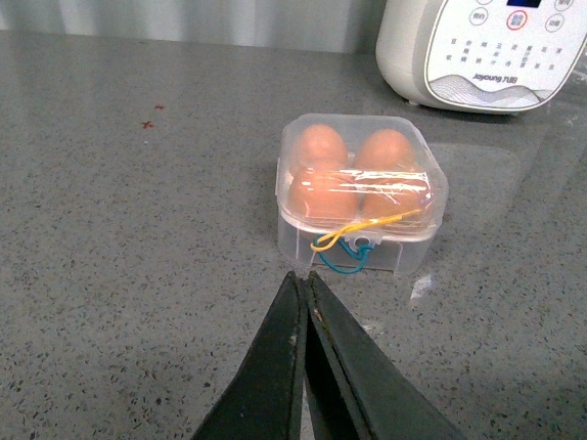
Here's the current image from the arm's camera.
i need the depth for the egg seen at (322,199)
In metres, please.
0.232 metres

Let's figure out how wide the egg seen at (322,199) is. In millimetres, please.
41 millimetres

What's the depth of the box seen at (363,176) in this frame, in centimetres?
23.3 centimetres

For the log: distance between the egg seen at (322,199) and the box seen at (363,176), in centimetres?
2.7 centimetres

